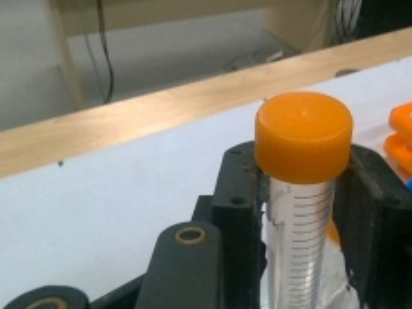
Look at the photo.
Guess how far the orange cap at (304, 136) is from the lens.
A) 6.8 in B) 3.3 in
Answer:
B)
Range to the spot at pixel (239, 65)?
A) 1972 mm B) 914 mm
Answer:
A)
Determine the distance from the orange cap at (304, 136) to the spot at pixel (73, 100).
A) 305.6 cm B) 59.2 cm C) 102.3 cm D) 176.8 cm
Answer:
D)
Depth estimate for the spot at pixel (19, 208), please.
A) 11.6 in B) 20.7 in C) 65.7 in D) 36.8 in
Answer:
A)
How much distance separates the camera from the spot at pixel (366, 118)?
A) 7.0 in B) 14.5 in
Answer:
B)
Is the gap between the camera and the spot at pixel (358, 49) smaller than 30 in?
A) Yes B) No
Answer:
A)
